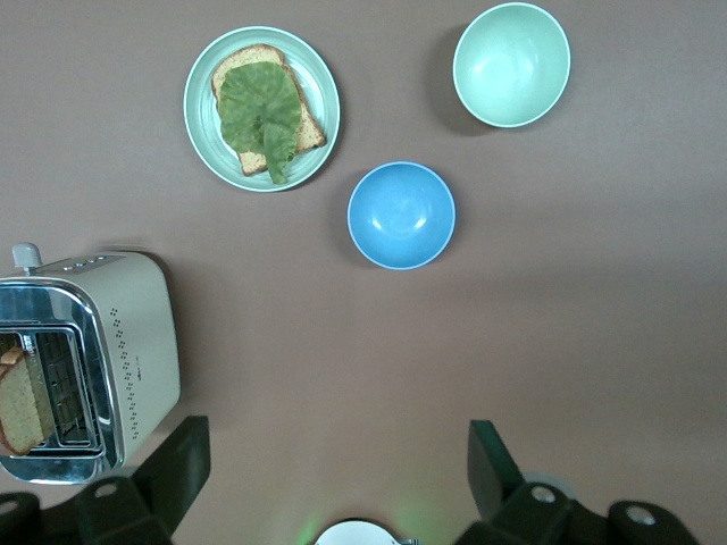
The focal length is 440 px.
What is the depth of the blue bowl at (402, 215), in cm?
55.4
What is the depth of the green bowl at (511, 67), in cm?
50.4
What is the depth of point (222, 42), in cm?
54.0
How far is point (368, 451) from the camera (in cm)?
69.4
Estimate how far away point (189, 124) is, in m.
0.56
